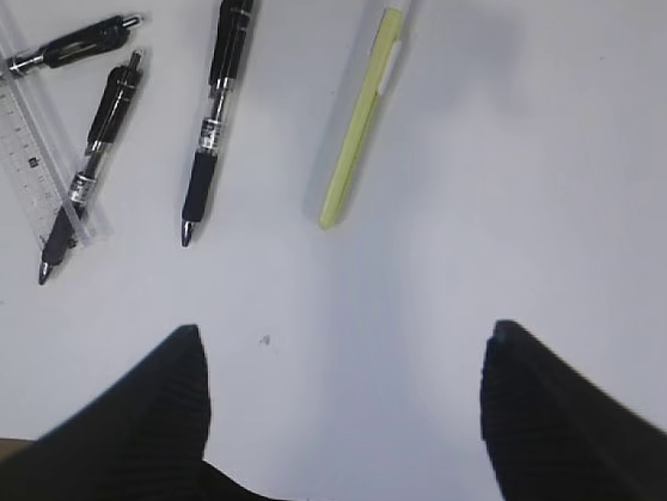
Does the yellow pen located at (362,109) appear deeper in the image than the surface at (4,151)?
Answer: nope
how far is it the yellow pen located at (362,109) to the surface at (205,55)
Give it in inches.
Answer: Approximately 3.7 inches.
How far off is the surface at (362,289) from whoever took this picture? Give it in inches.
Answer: I'd say 12.7 inches.
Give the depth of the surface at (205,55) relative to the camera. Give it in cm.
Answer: Close to 31.6 centimetres.
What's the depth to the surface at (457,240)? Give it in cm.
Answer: Looks like 30.7 centimetres.
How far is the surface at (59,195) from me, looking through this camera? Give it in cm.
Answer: Close to 34.7 centimetres.
